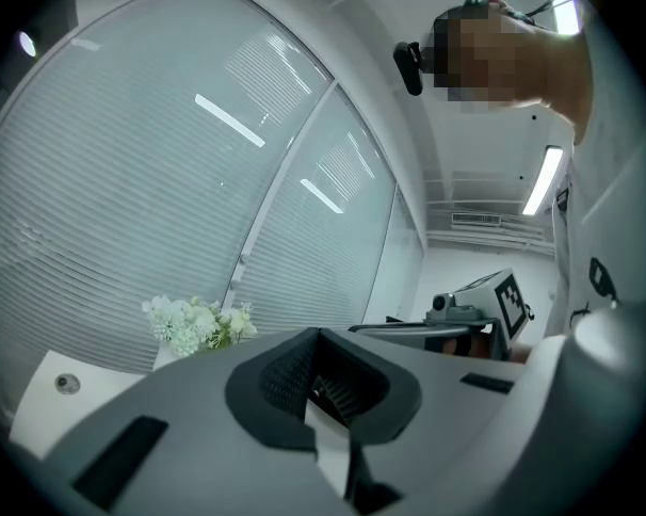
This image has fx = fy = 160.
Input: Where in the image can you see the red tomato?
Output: red tomato not visible
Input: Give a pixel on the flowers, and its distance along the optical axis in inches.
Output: (194, 323), 8.5 inches
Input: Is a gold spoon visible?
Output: no
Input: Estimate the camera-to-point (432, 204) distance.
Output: 107.7 inches
